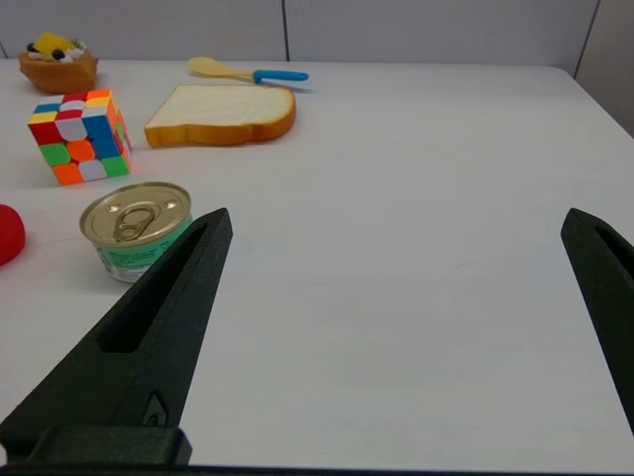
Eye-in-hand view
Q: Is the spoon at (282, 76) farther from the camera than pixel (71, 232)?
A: yes
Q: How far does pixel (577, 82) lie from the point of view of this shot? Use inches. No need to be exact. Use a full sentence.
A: From the lens, pixel (577, 82) is about 25 inches away.
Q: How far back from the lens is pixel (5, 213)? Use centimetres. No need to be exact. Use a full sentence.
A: In this image, the depth of pixel (5, 213) is roughly 36 centimetres.
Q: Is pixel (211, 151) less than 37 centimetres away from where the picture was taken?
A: no
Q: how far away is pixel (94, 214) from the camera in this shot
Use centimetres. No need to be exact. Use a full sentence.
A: Pixel (94, 214) sits 32 centimetres from the camera.
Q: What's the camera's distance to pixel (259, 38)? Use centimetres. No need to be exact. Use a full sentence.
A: The estimated depth of pixel (259, 38) from the camera is 66 centimetres.
